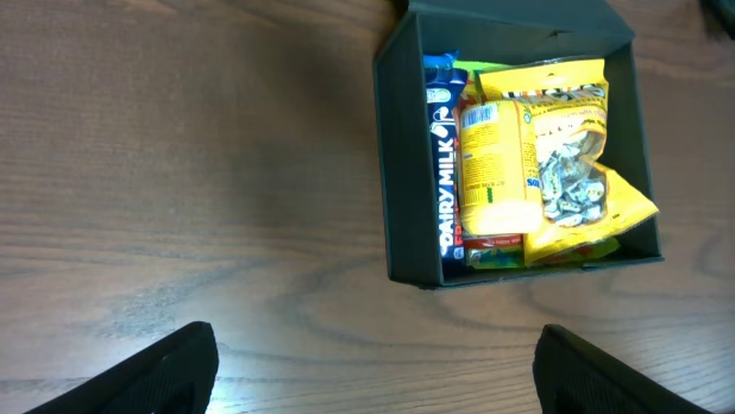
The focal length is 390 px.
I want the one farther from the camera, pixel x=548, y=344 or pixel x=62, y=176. pixel x=62, y=176
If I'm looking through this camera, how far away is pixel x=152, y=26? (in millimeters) 276
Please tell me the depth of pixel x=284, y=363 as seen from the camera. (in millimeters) 278
